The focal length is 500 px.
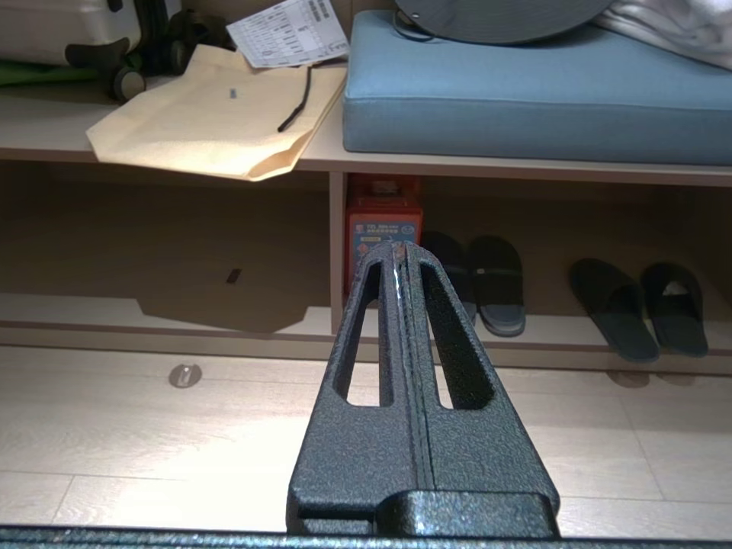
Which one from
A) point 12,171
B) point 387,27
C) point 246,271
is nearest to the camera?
point 387,27

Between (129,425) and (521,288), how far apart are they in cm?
79.1

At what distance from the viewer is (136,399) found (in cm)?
87.7

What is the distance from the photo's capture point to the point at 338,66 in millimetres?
986

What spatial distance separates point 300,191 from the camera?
127.3 cm

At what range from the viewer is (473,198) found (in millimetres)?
1270

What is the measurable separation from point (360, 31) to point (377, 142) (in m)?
0.269

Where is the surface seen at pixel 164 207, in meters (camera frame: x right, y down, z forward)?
(-0.494, -0.163, 1.198)

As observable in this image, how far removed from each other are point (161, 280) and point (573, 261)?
890 mm

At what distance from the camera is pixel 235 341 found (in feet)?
3.050

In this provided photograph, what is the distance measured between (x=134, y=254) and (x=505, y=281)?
792mm

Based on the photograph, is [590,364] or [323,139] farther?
[590,364]

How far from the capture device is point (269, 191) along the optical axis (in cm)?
126.4

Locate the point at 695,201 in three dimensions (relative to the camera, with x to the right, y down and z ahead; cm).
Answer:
(74.8, -16.5, 113.3)

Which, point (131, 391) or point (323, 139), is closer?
point (323, 139)

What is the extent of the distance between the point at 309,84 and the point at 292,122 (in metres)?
0.179

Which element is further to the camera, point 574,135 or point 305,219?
point 305,219

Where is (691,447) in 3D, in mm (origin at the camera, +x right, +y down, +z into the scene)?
(560, 298, 853)

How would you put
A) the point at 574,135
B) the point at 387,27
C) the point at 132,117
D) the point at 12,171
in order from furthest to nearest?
1. the point at 12,171
2. the point at 387,27
3. the point at 132,117
4. the point at 574,135

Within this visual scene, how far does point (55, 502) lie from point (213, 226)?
0.638 meters

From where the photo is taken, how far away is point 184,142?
0.690m

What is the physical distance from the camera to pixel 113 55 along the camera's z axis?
76.7 cm

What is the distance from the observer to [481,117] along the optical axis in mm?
679
